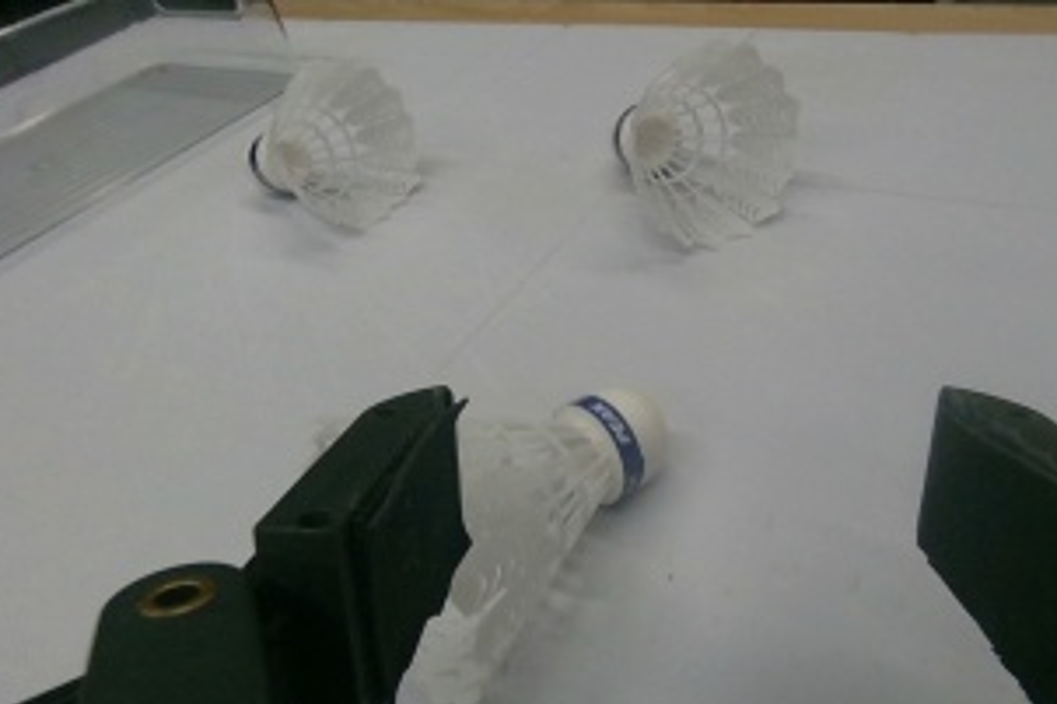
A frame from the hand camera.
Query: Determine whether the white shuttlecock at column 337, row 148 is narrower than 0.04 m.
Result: No
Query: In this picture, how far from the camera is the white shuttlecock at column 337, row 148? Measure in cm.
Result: 33
